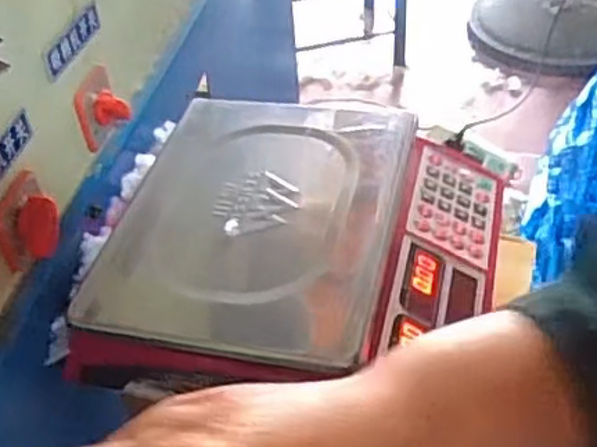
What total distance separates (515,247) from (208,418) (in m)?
0.558

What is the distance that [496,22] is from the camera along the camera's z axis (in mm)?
1813

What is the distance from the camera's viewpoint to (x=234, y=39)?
159.9 cm

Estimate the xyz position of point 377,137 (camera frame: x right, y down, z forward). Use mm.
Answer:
(71, -78, 719)

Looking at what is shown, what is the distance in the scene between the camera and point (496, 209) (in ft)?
2.442

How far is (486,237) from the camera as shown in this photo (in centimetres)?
71.0

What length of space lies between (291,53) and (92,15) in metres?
1.047

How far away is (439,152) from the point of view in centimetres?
75.2

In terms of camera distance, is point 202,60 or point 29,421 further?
point 202,60

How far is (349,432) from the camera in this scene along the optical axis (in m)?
0.253

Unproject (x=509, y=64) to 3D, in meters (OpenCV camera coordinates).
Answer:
(0.453, -0.344, 1.724)

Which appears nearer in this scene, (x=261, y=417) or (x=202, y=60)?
(x=261, y=417)

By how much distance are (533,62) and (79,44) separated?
1.271 m

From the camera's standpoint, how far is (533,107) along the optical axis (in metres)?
1.565

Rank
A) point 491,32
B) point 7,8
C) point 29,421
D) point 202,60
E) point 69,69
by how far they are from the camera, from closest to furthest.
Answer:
point 7,8, point 69,69, point 29,421, point 202,60, point 491,32

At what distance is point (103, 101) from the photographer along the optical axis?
69.0 centimetres

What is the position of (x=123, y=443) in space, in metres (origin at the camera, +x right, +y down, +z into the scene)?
(-0.057, 0.071, 0.260)

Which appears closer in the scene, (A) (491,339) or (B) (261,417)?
(B) (261,417)

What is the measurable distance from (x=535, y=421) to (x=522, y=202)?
42.60 inches

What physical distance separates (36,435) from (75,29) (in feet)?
1.544

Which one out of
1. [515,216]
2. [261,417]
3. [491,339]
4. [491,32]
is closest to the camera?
[261,417]

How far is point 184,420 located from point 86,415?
0.671m

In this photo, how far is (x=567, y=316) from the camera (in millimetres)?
288
